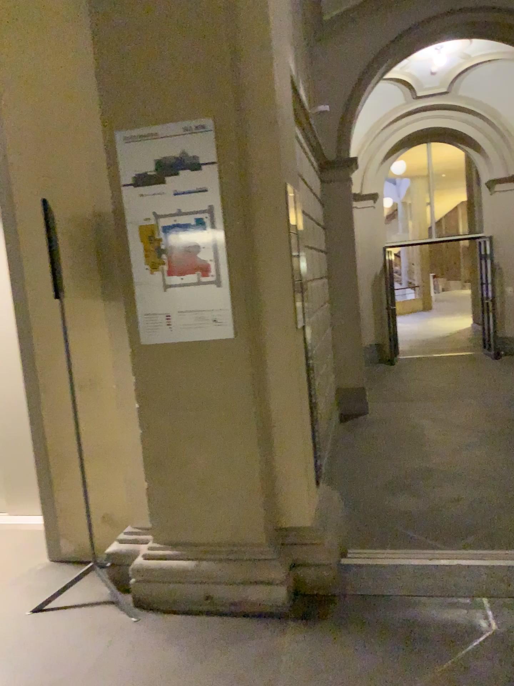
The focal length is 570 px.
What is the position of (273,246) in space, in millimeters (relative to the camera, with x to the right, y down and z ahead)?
(76, -392, 2506)

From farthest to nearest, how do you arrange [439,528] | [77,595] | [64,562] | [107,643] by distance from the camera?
[439,528]
[64,562]
[77,595]
[107,643]

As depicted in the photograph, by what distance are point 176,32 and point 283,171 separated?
2.33ft

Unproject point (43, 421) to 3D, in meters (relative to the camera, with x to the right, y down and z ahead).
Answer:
(-1.12, 0.45, 2.99)

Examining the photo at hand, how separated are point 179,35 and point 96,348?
1.50m

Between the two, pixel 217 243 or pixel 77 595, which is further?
pixel 77 595

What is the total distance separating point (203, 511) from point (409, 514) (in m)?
2.14

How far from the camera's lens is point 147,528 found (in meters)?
2.72

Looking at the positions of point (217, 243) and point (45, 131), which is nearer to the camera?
point (217, 243)

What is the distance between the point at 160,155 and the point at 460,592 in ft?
7.41

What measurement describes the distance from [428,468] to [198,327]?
3.28 meters

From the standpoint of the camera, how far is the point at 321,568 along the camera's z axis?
2.59 metres

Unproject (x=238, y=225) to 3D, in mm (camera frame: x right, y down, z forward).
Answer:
(-75, -473, 2438)

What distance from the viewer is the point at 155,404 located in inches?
101

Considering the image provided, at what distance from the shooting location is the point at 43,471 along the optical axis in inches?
120

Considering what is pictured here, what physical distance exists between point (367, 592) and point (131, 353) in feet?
4.87

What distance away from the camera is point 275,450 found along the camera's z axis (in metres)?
2.54

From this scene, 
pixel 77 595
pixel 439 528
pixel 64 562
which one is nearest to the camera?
pixel 77 595

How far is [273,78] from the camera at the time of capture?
2473 mm

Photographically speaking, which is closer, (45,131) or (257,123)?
(257,123)

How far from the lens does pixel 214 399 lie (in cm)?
248

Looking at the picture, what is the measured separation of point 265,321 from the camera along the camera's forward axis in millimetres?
2521

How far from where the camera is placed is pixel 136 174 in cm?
241
